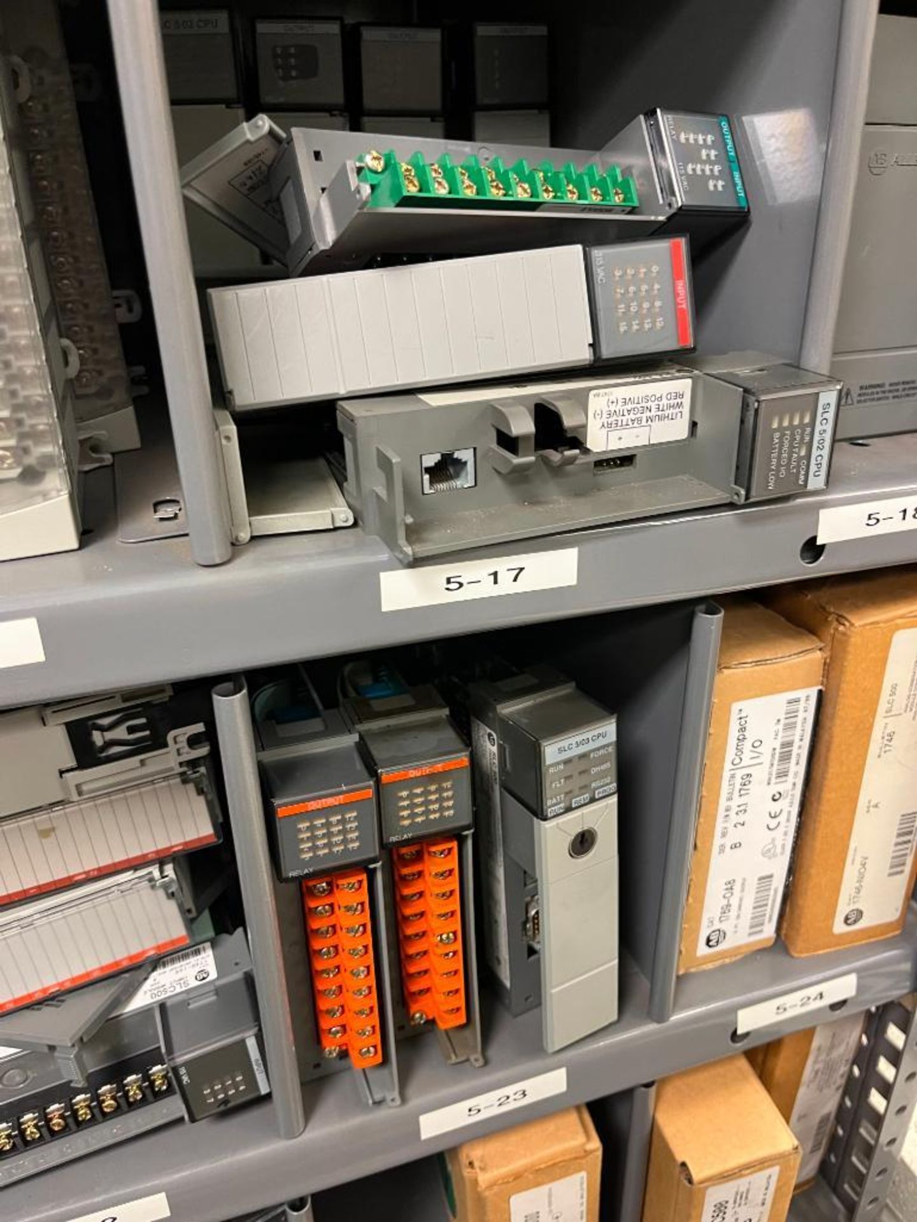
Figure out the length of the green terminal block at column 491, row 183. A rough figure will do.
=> 90 millimetres
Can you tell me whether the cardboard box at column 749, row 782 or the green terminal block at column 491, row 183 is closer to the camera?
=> the green terminal block
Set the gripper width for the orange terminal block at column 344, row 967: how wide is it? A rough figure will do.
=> 24 millimetres
